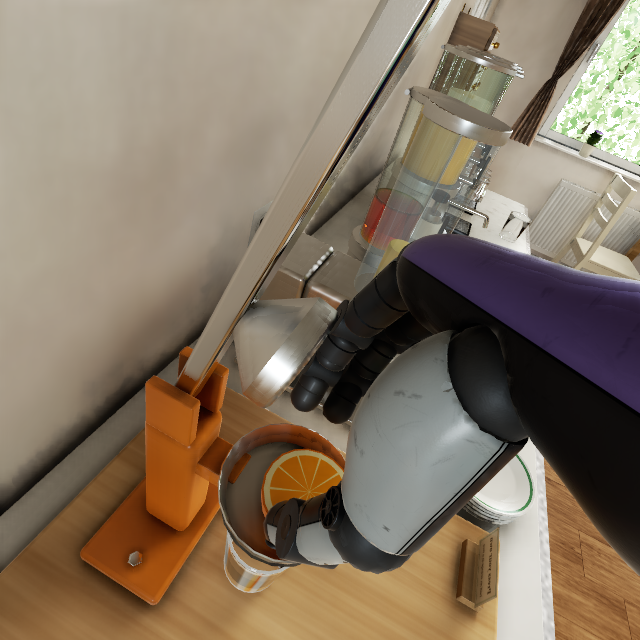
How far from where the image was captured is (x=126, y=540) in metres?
0.393

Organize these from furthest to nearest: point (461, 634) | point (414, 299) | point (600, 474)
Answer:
1. point (461, 634)
2. point (414, 299)
3. point (600, 474)

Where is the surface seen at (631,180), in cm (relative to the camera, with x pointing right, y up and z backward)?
(244.6, 109.5, -309.0)

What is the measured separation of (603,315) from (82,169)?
37.4 centimetres

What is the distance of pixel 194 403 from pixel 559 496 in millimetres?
2015

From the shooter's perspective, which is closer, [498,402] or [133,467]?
[498,402]

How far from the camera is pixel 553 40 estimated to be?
283.9 centimetres

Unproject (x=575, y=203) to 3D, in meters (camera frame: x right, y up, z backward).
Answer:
(2.090, 0.953, -3.219)

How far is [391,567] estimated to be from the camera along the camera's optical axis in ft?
0.500

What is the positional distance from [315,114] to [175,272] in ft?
1.348

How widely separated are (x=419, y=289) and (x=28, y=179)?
0.296m

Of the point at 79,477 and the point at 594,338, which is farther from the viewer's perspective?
the point at 79,477

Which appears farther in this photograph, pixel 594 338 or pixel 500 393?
pixel 500 393

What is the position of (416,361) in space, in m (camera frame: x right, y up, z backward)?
(0.033, -0.014, -0.133)

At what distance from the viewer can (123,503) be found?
1.366ft

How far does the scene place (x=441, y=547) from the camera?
49.3 cm

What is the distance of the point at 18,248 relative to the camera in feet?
1.008

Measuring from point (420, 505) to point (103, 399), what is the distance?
0.503 meters

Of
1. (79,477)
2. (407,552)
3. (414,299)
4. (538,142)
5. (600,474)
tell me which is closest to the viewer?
(600,474)

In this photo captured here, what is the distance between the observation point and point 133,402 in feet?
1.818

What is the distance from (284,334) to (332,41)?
645mm

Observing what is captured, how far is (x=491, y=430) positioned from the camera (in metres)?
0.120

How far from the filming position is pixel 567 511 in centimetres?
170.6
